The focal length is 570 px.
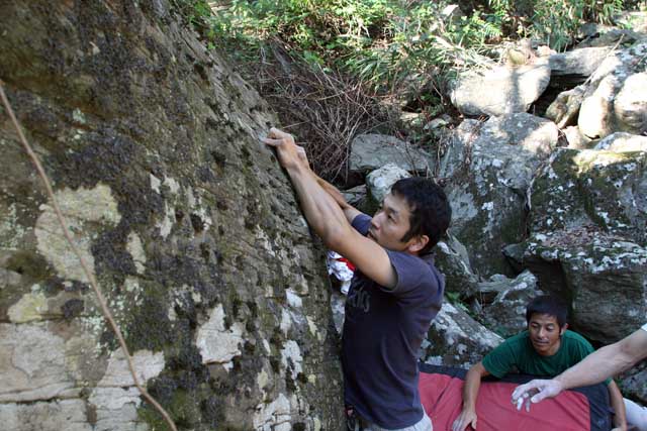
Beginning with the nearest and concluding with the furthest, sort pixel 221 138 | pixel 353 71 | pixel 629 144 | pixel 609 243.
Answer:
pixel 221 138, pixel 609 243, pixel 629 144, pixel 353 71

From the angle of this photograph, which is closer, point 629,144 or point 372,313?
point 372,313

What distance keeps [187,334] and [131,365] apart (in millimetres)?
224

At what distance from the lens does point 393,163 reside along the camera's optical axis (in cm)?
789

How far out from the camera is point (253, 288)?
221 centimetres

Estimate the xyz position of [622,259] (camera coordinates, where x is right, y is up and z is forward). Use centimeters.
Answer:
(289, -43, 552)

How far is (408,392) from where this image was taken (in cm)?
258

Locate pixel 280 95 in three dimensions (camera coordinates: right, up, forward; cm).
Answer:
(-60, 168, 797)

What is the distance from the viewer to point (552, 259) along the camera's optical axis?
595 centimetres

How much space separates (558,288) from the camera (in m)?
6.02

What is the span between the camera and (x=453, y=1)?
1191cm

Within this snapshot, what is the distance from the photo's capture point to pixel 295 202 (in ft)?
9.02

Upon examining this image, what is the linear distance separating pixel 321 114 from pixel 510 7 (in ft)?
18.8

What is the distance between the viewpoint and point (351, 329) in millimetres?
2602

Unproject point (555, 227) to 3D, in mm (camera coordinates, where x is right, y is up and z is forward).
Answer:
(2783, -145, 6852)

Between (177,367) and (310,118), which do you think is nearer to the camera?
(177,367)

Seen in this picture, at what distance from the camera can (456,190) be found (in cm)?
774

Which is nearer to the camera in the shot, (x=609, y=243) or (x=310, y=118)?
(x=609, y=243)

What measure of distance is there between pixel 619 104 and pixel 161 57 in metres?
7.77

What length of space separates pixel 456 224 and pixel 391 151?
1.45 m

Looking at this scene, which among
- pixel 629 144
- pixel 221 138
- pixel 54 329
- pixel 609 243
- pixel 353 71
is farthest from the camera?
pixel 353 71

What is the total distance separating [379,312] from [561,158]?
5436 mm

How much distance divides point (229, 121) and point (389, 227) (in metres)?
0.85
